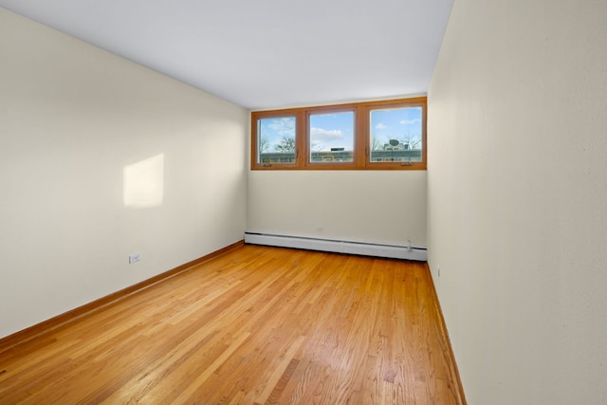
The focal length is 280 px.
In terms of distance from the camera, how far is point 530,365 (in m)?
0.73

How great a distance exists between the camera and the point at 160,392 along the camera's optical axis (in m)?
1.66

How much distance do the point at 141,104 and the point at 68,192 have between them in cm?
123

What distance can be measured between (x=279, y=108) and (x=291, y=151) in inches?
31.4

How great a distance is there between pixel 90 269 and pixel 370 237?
11.9ft

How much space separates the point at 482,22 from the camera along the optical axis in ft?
4.09

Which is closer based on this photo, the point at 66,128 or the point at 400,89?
the point at 66,128

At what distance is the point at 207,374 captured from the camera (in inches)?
71.2

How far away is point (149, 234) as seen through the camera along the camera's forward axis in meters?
3.30

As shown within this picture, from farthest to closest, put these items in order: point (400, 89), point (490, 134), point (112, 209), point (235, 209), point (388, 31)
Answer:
point (235, 209)
point (400, 89)
point (112, 209)
point (388, 31)
point (490, 134)

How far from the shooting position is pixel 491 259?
1.09 m

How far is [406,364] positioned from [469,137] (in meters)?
1.52

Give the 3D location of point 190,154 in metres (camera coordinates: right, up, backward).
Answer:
(-1.58, 0.68, -3.88)

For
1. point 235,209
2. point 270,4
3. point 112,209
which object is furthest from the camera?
point 235,209

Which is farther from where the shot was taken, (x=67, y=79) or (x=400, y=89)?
(x=400, y=89)

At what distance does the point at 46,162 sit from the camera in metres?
2.33

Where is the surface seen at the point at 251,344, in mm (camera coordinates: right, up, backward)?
(-395, -1088, -2127)

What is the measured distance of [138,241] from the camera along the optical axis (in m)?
3.17

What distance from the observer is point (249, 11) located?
6.93 ft

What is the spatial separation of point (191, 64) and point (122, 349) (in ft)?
9.29

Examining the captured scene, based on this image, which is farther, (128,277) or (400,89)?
(400,89)

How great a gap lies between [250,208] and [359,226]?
2.07m

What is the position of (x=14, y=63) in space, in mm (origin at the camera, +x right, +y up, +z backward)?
(-2211, 1068, -2129)
